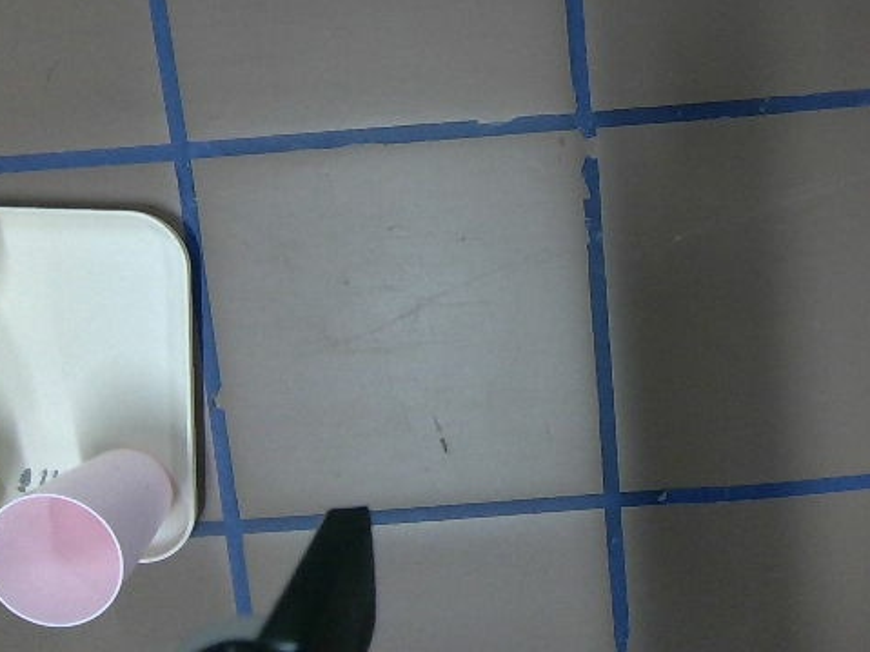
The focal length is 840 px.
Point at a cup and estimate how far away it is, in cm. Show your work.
Location: (66, 543)
Edges: (52, 481), (115, 596)
Size in pixels = √((115 − 52)² + (596 − 481)²) = 131 px
Physical size ≈ 7.1 cm
Distance from the camera = focal length × physical size ÷ size in pixels = 840 × 7.1 ÷ 131 = 45.5 cm
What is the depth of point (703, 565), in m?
0.540
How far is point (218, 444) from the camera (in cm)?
52.8
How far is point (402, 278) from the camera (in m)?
0.513
